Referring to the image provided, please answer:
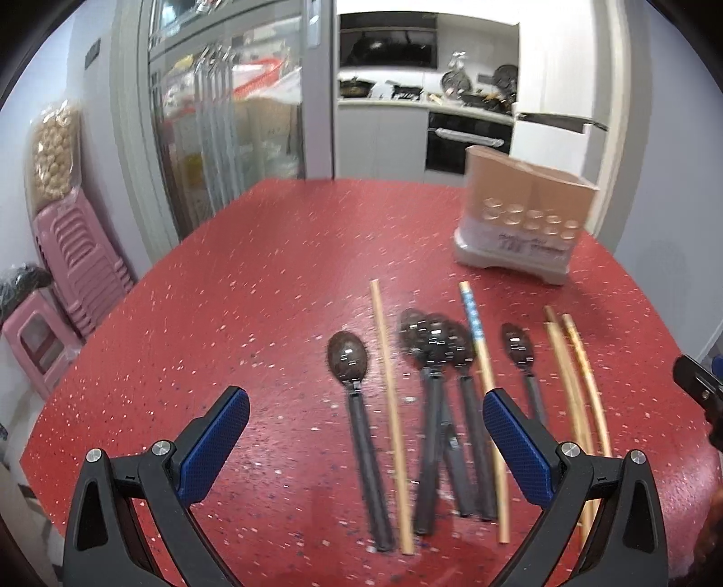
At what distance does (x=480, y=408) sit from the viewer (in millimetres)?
173

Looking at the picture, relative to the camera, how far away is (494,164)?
0.758 feet

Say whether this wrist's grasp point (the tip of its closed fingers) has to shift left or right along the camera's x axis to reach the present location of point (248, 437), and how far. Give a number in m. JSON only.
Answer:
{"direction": "left", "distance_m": 0.077}

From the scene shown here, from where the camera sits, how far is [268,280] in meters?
0.292

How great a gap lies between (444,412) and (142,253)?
1.279m

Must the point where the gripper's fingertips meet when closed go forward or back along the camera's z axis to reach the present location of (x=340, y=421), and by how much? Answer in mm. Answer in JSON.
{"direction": "forward", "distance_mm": 42}

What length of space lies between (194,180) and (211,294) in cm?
76.0

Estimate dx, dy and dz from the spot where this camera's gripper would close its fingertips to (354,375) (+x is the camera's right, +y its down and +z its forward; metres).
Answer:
(-0.008, 0.014, 0.068)

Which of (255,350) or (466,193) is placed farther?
(466,193)

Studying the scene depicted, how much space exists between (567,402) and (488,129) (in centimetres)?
197.5

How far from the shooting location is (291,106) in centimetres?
66.5

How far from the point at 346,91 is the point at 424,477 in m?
2.375

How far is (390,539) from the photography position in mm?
111

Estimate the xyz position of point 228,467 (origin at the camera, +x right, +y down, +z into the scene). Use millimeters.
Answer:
(-87, 101, 141)

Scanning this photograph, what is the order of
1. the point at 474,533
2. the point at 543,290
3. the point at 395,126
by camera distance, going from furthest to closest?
1. the point at 395,126
2. the point at 543,290
3. the point at 474,533

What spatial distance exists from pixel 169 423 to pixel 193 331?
0.325 feet

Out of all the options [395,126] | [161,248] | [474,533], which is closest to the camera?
[474,533]

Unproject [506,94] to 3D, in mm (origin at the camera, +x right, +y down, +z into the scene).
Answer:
(1149, -1748, 1550)

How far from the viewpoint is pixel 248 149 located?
0.668m

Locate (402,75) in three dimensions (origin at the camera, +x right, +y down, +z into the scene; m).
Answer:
(0.312, -1.967, 1.721)

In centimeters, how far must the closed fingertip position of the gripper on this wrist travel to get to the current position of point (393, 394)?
6.3

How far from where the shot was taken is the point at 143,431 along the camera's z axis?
14.8 centimetres

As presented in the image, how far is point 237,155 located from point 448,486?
2.862 feet

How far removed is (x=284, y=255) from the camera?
0.330 m

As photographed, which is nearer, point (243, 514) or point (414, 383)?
point (243, 514)

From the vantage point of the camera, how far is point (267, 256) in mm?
330

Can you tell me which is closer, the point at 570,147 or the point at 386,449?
the point at 386,449
